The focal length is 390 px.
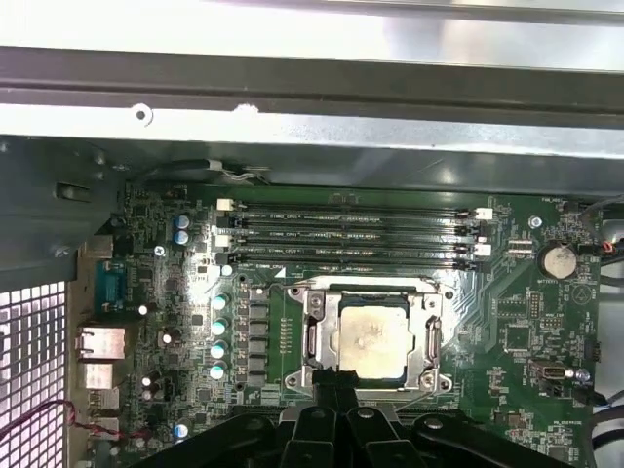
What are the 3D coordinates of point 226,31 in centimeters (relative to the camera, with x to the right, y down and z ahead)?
(-5.6, -13.6, 25.2)

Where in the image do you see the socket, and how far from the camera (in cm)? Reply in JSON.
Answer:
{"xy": [375, 336], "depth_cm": 23.1}

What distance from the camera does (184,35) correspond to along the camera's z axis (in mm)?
250

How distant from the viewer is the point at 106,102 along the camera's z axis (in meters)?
0.084

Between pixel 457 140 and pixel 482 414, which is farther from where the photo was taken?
pixel 482 414

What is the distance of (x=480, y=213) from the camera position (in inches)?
8.74

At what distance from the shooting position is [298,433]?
0.101 metres

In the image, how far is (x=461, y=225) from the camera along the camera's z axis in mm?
233

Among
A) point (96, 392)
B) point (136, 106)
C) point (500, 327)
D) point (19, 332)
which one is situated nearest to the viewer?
point (136, 106)

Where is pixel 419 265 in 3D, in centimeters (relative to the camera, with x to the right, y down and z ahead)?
(6.6, 1.7, 23.7)

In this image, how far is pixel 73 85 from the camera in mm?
83

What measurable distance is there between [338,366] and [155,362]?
0.113 m

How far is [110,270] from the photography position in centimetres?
23.0

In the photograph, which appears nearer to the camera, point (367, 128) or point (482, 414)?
point (367, 128)

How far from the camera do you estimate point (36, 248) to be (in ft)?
0.490

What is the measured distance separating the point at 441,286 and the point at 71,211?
0.657 ft

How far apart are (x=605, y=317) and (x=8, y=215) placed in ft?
1.084

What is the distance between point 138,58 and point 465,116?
0.241ft
